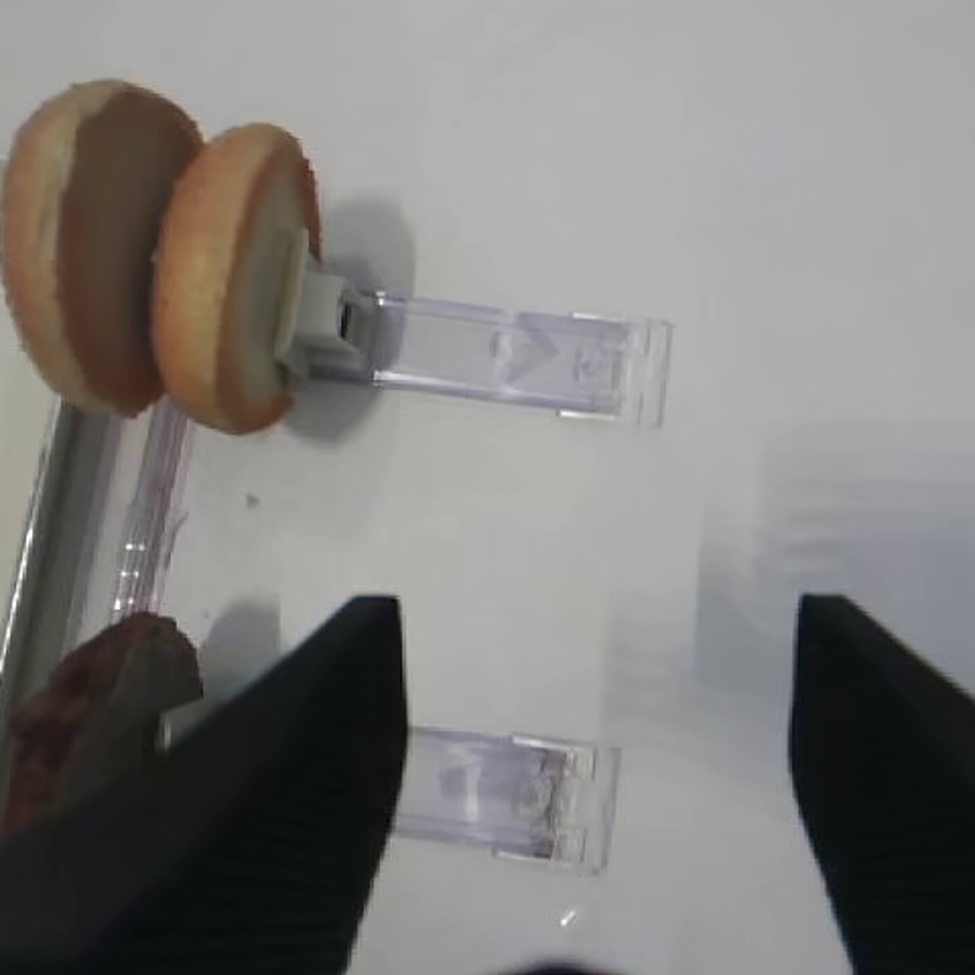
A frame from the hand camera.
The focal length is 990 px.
Prompt: How far do I need to slide sideways to line up with the small pale bun at (100, 153)?
A. 13 cm left
B. 13 cm right
Response: A

Prompt: The small pale bun at (100, 153) — depth?
A. 14 cm
B. 4 cm
C. 8 cm
D. 26 cm
Response: D

